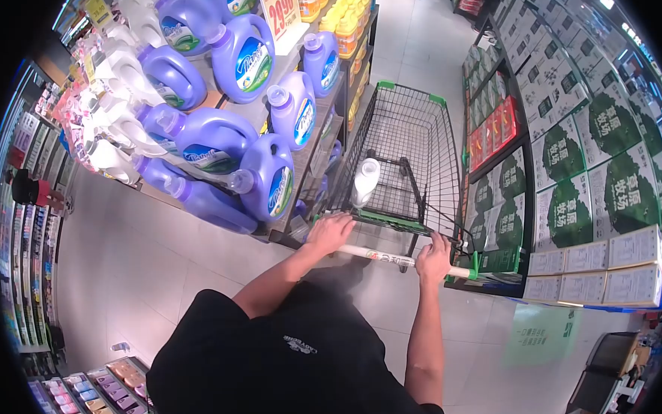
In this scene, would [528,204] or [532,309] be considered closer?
[528,204]

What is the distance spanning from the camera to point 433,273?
555 mm

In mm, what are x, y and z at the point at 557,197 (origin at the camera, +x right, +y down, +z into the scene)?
(878, -55, 568)

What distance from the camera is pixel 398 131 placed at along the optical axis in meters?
1.21

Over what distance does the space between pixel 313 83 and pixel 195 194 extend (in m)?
0.53

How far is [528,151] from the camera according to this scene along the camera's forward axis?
781 millimetres

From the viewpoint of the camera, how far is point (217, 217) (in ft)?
1.78

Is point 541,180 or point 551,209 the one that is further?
point 541,180

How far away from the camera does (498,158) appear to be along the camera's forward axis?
107.3 cm

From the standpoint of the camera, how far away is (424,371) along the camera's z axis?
0.37 m

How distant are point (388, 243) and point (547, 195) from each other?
1.05m

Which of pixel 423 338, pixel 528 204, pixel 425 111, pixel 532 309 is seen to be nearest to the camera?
pixel 423 338

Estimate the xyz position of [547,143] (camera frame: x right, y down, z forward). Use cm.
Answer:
(93.5, -29.8, 63.6)

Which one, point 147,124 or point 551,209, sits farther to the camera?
point 551,209

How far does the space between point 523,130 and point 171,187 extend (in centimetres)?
148.7

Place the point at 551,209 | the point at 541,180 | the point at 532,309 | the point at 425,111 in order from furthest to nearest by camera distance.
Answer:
the point at 532,309 > the point at 425,111 > the point at 541,180 > the point at 551,209

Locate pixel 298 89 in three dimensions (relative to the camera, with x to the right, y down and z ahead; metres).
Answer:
(-0.094, -0.332, 0.586)

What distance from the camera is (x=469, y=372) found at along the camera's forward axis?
4.089 ft

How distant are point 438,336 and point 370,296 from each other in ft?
3.35

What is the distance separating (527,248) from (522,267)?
0.267 ft

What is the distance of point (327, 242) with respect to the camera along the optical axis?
22.72 inches

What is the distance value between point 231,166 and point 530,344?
2.60 m

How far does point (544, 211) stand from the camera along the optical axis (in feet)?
2.09
